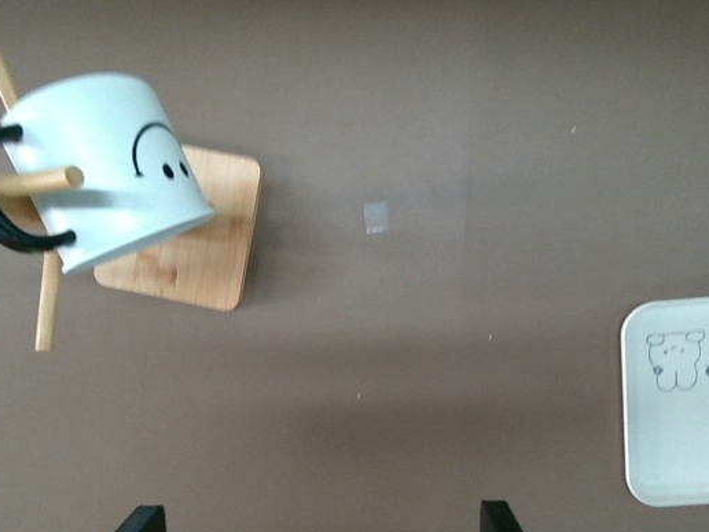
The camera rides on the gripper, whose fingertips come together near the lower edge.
Query: Along the approach axis only, how far from the fingertips to the cup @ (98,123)? [centimeters] Leave out the unit.
Result: 13.2
Query: What's the image-vertical offset of the cup from the gripper's line in the wrist camera? [centimeters]
Result: 15.3 up
Query: What side-to-side motion aligns the claw with the cup? [centimeters]
Result: 13.0 to the left
